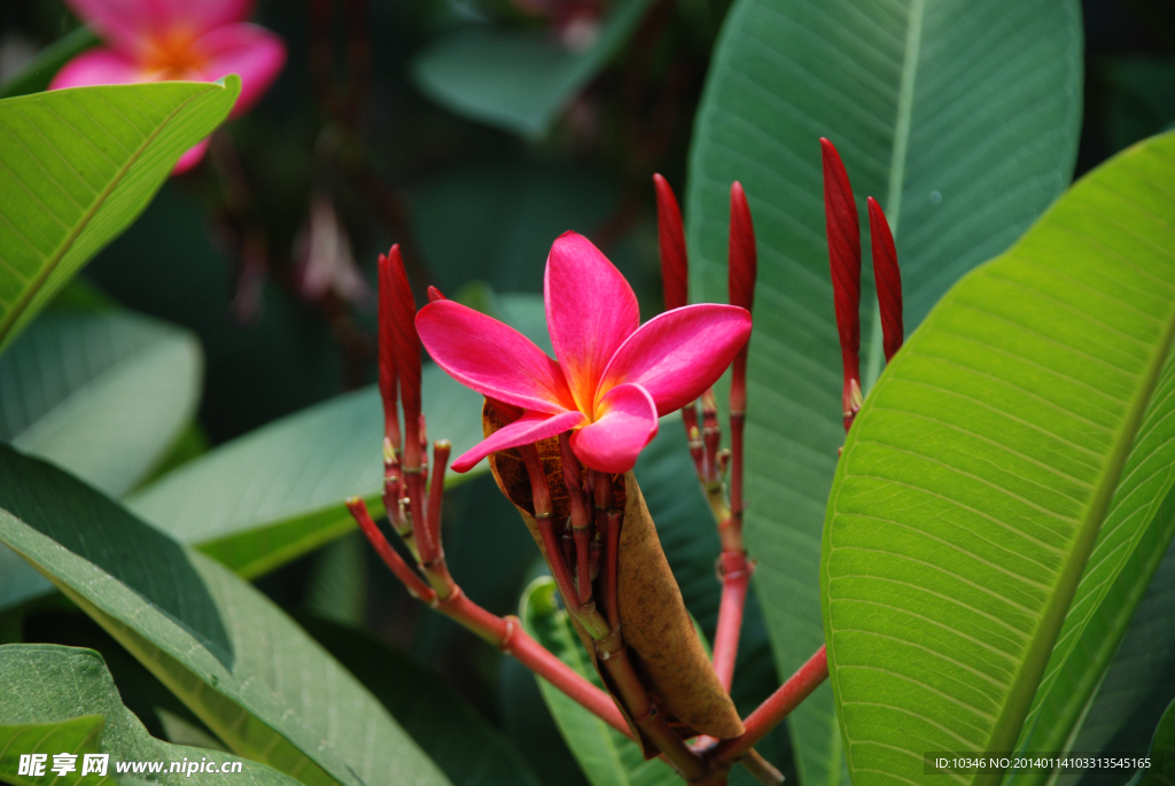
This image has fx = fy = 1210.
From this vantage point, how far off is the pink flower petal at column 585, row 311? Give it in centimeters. About 27.1 cm.
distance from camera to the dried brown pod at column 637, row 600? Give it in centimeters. That's 27.3 cm.
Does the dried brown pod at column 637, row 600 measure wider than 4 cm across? No
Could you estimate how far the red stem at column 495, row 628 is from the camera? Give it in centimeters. Looks like 30.9 cm.
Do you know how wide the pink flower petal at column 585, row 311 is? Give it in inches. I'd say 0.8 in.
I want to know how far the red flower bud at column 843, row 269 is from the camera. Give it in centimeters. The red flower bud at column 843, row 269 sits about 30.1 cm away.
